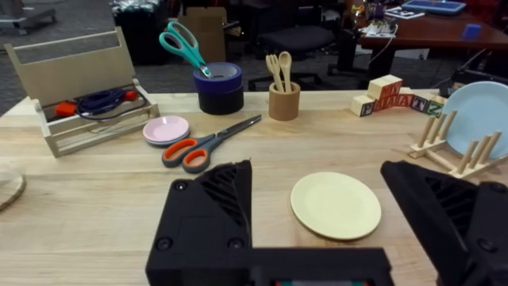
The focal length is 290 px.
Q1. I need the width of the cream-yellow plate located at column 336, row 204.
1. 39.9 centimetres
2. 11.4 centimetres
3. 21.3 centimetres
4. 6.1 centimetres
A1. 2

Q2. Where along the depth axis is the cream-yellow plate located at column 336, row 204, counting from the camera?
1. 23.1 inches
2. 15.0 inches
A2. 2

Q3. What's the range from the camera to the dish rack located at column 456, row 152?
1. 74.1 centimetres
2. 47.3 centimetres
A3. 2

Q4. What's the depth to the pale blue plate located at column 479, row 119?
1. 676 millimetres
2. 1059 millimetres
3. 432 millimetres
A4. 3

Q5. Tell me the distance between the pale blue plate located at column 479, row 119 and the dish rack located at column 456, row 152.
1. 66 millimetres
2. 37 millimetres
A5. 1

